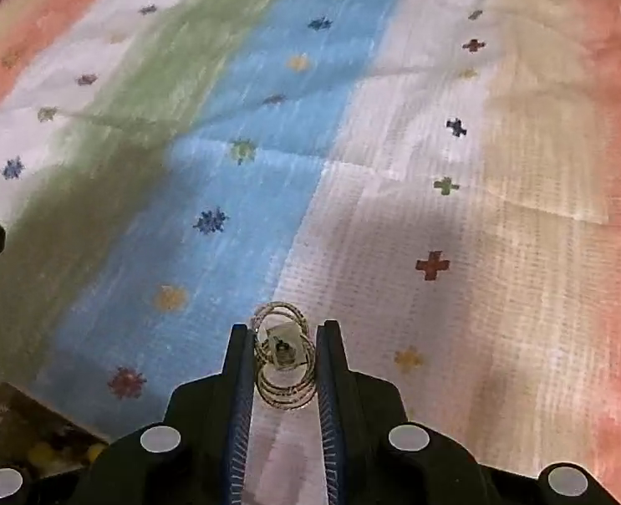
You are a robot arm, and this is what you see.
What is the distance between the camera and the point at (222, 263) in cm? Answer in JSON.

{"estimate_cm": 31}

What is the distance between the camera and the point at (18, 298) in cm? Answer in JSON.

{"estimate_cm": 30}

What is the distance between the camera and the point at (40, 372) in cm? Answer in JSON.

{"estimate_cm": 27}

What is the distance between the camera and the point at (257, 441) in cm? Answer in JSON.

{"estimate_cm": 25}

